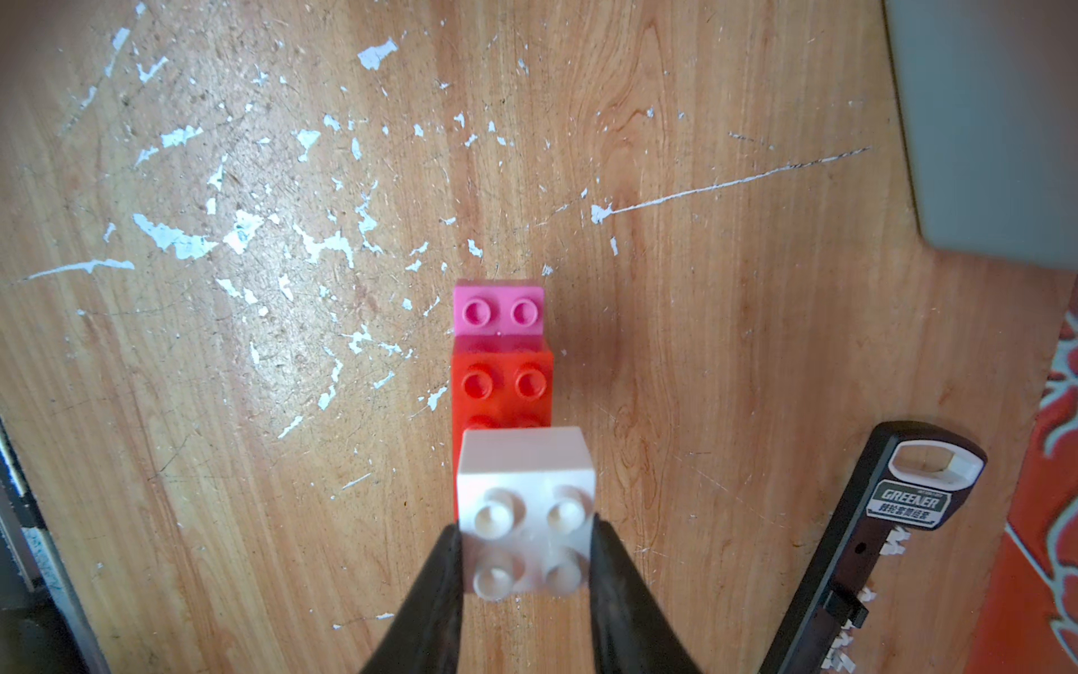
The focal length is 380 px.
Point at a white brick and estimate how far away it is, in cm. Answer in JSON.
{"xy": [524, 465], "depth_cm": 8.8}
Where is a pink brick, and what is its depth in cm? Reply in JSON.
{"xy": [499, 308], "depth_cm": 13.0}
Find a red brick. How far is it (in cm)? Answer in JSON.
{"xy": [501, 386], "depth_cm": 11.6}
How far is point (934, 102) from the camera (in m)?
0.207
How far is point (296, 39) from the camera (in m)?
0.186
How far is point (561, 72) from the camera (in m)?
0.204
